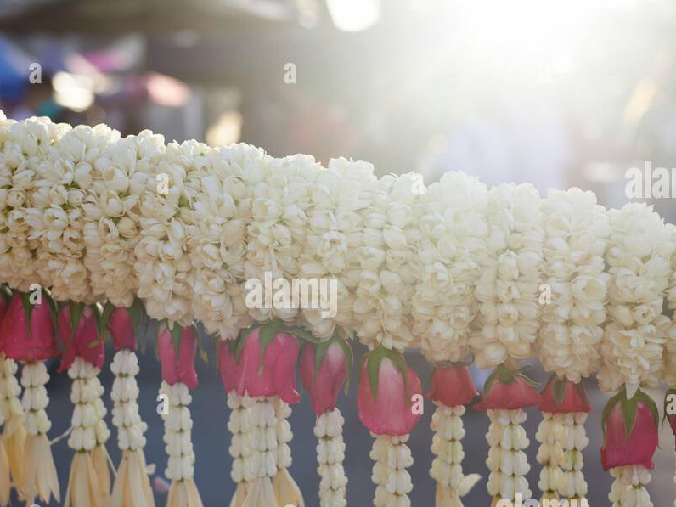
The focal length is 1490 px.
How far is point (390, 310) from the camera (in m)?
0.717
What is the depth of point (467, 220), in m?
0.709
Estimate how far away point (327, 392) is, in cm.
74.2
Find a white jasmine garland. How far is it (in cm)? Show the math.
Position in the image: (636, 300)
Opposite edges: (629, 397), (640, 203)
Size in the image = sqrt((640 - 629)^2 + (397 - 203)^2) = 194 px
True size ≈ 9.2 cm
Depth = focal length * true size / size in the image = 1490 * 9.2 / 194 = 70.7 cm
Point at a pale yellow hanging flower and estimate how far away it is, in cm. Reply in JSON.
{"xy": [132, 450], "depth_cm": 79.0}
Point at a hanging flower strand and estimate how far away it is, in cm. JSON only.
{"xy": [632, 412], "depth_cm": 71.8}
